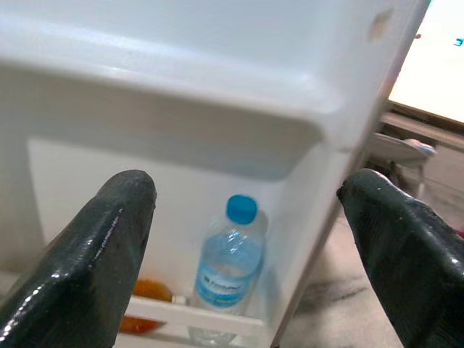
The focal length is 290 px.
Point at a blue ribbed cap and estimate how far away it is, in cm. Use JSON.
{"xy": [242, 206], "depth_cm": 26.4}
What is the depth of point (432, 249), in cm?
6.1
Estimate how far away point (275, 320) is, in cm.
27.4
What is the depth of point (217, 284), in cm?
29.6
